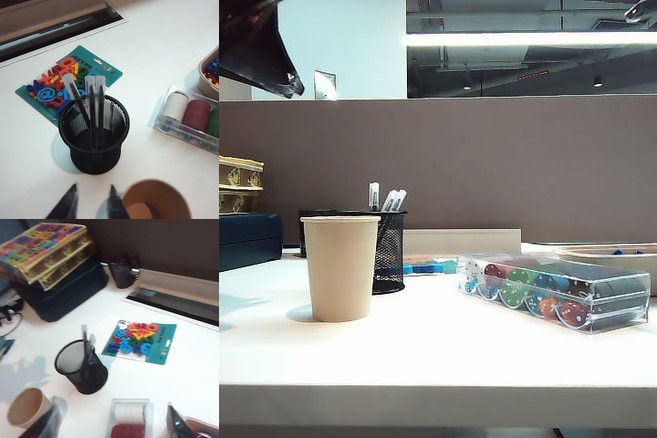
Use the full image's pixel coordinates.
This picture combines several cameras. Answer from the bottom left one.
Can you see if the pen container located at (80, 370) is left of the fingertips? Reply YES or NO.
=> YES
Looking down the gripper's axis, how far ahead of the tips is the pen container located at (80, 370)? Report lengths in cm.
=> Roughly 24 cm
